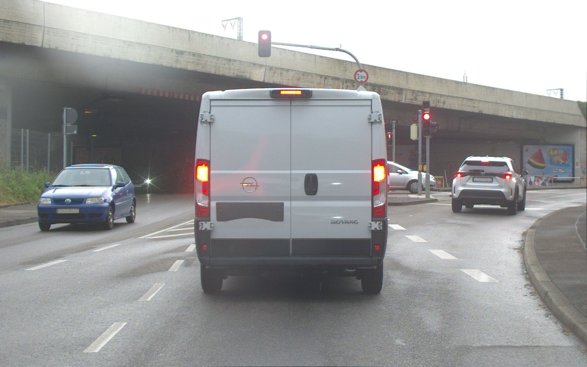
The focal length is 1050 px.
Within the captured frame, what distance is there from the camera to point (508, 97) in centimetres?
6621

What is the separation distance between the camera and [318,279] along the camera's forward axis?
10.9 metres

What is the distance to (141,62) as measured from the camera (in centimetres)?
4523

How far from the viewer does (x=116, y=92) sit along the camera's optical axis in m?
48.5

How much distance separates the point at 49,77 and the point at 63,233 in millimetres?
23906

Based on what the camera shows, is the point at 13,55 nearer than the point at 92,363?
No

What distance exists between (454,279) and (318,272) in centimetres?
260

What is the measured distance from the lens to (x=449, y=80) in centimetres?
6116

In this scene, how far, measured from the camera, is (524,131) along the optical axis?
73400 mm

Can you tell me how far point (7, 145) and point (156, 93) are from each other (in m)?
8.14

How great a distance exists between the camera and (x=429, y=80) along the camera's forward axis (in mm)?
59509

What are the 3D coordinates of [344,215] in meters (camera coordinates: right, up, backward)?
(0.55, -0.37, -10.81)

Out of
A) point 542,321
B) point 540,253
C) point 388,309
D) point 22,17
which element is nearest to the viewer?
point 542,321

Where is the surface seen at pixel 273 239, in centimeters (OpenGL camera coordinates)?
(-19, -60, -1075)

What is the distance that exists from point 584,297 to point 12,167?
2900 cm

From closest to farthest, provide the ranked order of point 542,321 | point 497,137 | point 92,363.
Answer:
1. point 92,363
2. point 542,321
3. point 497,137

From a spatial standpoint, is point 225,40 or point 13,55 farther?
point 225,40

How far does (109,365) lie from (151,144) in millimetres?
72214

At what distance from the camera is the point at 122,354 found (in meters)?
7.86

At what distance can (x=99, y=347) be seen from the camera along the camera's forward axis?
8.12 m

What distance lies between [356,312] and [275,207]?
4.74 feet

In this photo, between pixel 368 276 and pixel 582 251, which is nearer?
pixel 368 276

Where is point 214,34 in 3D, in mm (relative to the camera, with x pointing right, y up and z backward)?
(-3425, 6420, -46727)
